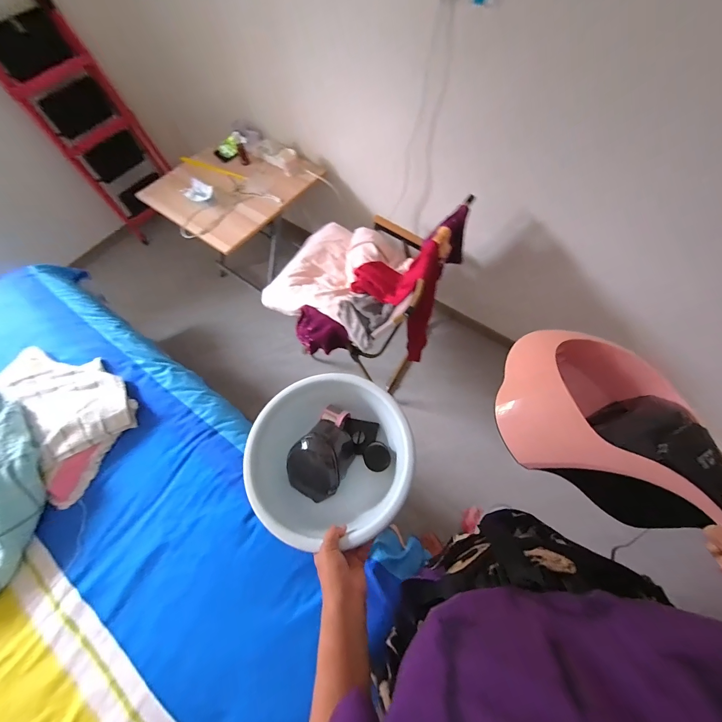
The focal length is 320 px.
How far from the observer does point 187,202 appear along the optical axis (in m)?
1.44

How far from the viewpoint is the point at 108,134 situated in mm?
1764

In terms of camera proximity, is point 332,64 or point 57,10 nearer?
point 332,64

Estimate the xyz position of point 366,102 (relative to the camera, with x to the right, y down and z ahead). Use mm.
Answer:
(20, -977, 1198)

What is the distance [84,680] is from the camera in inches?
25.89

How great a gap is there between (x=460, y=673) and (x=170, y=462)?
85.3cm

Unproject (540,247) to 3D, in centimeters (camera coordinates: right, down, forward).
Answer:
(61.9, -39.2, 109.5)

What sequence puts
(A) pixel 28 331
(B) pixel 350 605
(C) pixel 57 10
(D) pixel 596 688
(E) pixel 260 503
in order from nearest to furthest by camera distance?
(D) pixel 596 688 < (B) pixel 350 605 < (E) pixel 260 503 < (A) pixel 28 331 < (C) pixel 57 10

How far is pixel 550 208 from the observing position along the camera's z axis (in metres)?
1.02

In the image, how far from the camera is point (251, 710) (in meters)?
0.63

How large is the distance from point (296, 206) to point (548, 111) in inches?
52.09

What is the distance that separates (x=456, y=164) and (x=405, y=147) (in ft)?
0.63

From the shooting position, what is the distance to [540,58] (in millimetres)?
756

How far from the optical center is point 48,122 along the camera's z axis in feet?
5.16

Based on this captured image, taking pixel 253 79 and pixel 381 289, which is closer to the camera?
pixel 381 289

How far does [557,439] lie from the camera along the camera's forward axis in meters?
0.34

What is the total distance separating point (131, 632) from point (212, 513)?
0.28 m

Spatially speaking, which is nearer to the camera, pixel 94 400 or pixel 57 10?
pixel 94 400

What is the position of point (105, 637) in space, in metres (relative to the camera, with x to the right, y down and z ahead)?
(-0.559, 0.606, 0.694)

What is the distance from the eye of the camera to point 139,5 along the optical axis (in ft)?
5.43

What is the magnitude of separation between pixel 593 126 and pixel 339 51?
0.95 metres

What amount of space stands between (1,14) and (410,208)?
187.4 centimetres

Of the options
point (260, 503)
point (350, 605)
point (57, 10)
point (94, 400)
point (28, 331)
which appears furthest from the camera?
point (57, 10)
